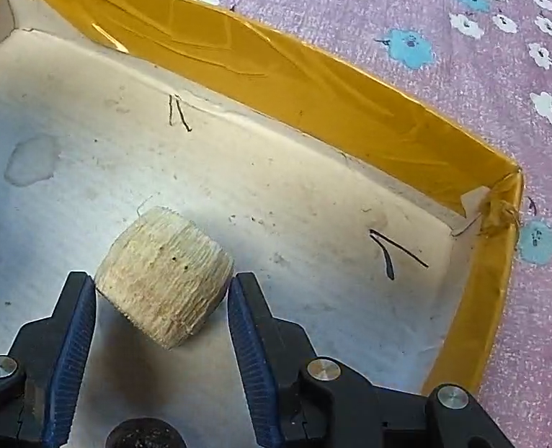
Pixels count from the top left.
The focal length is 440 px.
Is the gap between the camera and pixel column 383, row 254 smaller than 30 cm?

yes

Is the gap between the camera and pixel column 168, row 2 smaller than 30 cm?

yes

Is the gap between the camera and pixel column 166, row 287 smaller than 20 cm?

yes

Is the gap between the camera and pixel column 76, row 333 smaller than 5.2 cm?

no

Is the gap between the camera and pixel column 59, row 431 smaller than 9 cm?

yes

